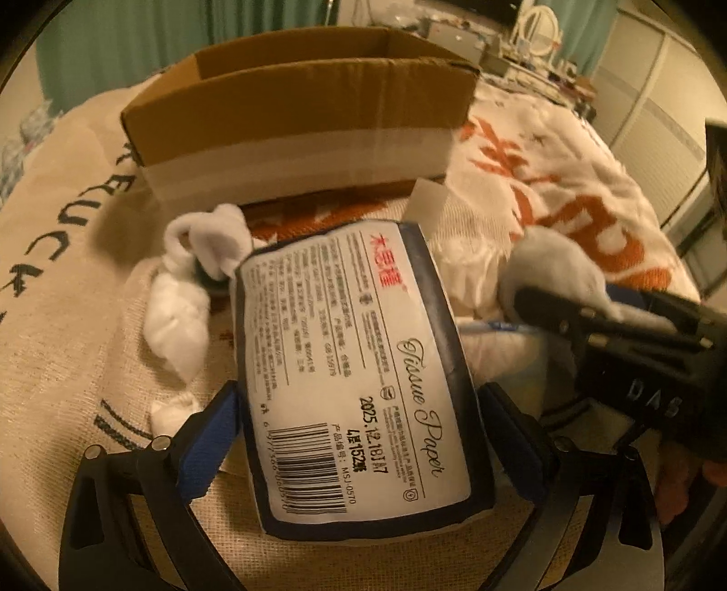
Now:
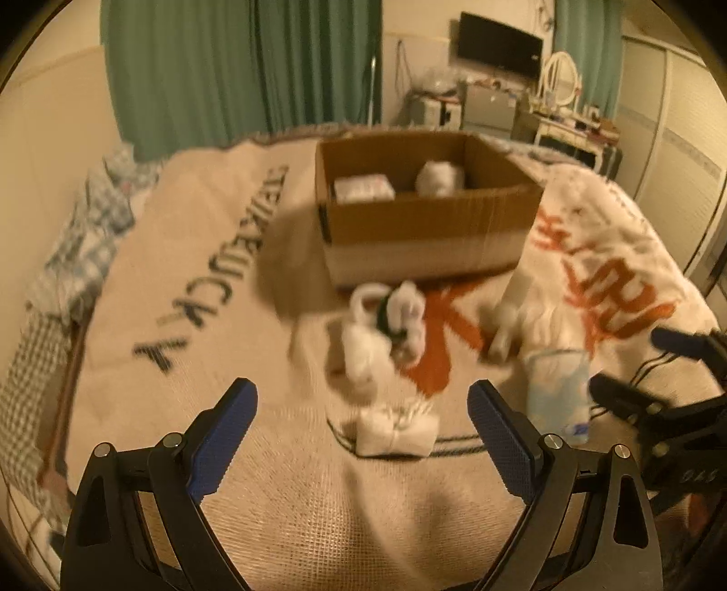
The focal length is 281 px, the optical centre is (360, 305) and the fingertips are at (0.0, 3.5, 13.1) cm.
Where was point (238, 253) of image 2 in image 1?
[93, 196]
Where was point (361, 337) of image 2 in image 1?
[163, 292]
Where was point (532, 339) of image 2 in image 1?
[452, 291]
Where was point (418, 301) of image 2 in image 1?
[237, 230]
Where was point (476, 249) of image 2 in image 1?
[362, 151]
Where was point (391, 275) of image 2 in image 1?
[232, 197]
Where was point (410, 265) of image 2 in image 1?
[258, 180]
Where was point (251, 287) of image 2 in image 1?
[91, 234]
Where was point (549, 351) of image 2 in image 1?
[478, 325]
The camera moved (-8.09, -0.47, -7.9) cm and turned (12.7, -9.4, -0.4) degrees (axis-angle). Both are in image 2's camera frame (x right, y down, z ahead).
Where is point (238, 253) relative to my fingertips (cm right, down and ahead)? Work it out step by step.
In image 1: (93, 196)
Lens distortion: too large to triangulate
Depth by eye ≈ 28.8 cm
Right of the camera ≈ -13.6 cm
Down from the camera ≈ -5.7 cm
From the fingertips = (right, down, depth) - fingertips = (-13.6, -5.7, 28.8) - (0.0, 3.5, 13.1) = (-13.6, -9.2, 15.7) cm
Would closing now pinch that exact spot? no
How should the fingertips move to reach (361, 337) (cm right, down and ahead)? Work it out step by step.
In image 1: (163, 292)
Lens distortion: too large to triangulate
Depth by eye ≈ 21.0 cm
Right of the camera = (x - centre x) × depth / focal length = (361 - 360) × 21.0 / 281 = 0.1 cm
Down from the camera = (y - centre y) × depth / focal length = (337 - 305) × 21.0 / 281 = 2.4 cm
From the fingertips = (right, down, depth) - fingertips = (0.1, 2.4, 21.0) - (0.0, 3.5, 13.1) = (0.1, -1.1, 7.9) cm
Would closing now pinch that exact spot? no
